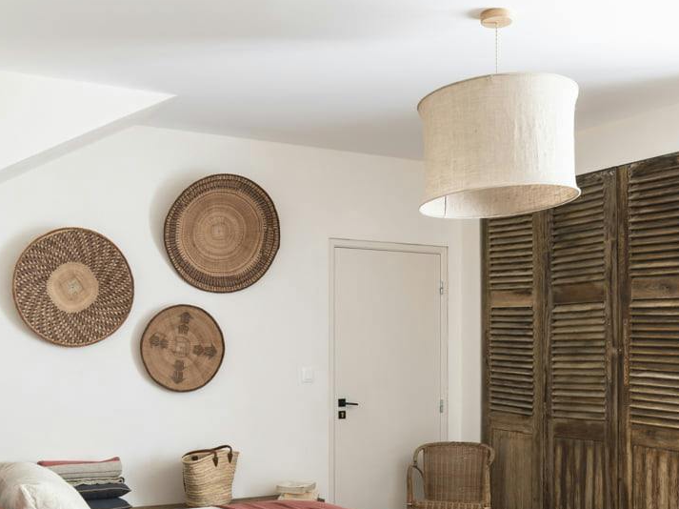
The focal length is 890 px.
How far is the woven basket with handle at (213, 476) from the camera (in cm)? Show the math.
Edges: (219, 445), (219, 507)
Physical span ~ 31.8 cm
Apparent span = 507 - 445 = 62 px
Depth = focal length * physical span / apparent span = 890 * 31.8 / 62 = 456.5 cm
